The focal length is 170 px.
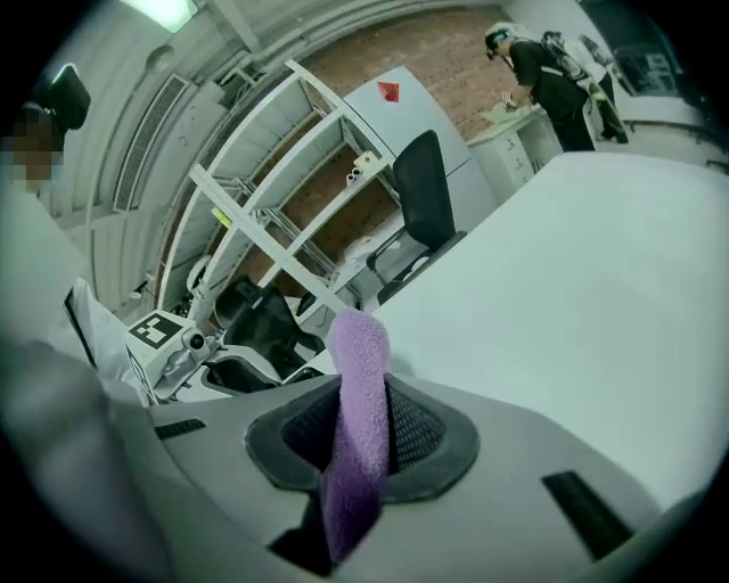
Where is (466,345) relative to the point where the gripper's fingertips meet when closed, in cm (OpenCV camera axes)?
(10.6, 0.2, 4.7)

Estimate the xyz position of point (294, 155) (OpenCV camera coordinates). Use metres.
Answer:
(-0.450, -0.839, 0.852)

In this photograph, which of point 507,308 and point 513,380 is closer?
point 513,380

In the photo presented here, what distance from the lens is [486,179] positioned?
129.7 centimetres

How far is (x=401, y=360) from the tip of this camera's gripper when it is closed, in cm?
11.1

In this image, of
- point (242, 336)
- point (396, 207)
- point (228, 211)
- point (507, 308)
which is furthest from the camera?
point (396, 207)

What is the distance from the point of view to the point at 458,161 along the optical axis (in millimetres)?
971

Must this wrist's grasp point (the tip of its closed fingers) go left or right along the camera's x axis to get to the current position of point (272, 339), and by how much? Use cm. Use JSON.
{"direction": "left", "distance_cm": 54.3}

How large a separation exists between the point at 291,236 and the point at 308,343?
3.694 feet

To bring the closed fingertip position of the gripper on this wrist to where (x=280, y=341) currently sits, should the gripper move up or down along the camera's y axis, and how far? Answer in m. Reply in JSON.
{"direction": "down", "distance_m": 0.254}

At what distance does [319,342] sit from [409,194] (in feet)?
3.735

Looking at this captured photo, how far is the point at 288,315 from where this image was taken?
108.4 cm

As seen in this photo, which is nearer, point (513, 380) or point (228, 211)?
point (513, 380)

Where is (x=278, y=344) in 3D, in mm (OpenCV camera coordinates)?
(-530, 321, 936)

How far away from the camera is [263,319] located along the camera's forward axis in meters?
0.868

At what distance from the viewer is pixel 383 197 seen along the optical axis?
1621mm

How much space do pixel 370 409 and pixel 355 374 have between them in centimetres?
1.9

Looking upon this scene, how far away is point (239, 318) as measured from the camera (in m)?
0.725

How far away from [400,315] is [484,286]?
0.397 feet

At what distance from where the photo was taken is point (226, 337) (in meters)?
0.644

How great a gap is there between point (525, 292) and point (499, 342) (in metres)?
0.061

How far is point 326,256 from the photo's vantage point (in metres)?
1.831

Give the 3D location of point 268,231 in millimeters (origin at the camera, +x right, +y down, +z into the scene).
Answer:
(-1074, -643, 1660)

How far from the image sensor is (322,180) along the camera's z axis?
58.31 inches

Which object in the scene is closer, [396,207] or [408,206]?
[408,206]

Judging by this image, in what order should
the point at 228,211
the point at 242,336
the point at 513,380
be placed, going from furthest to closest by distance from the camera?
the point at 228,211 → the point at 242,336 → the point at 513,380

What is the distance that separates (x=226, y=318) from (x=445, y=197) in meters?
1.059
